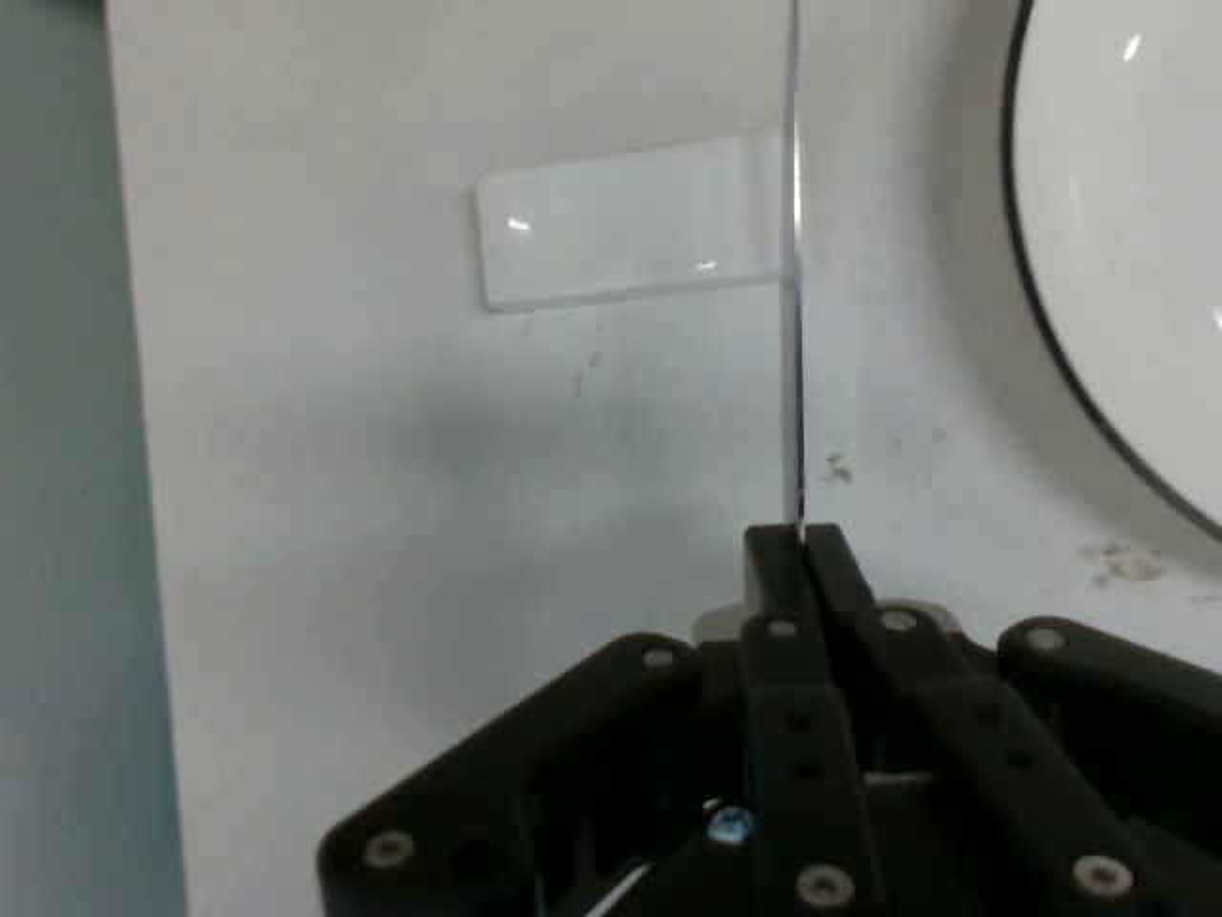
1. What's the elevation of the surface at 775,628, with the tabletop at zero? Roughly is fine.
Its height is 115 millimetres.
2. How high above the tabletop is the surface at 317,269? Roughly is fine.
It's 0 millimetres up.
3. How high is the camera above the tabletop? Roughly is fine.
The camera is at 266 millimetres.
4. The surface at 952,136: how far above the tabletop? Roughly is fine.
Its height is 0 millimetres.
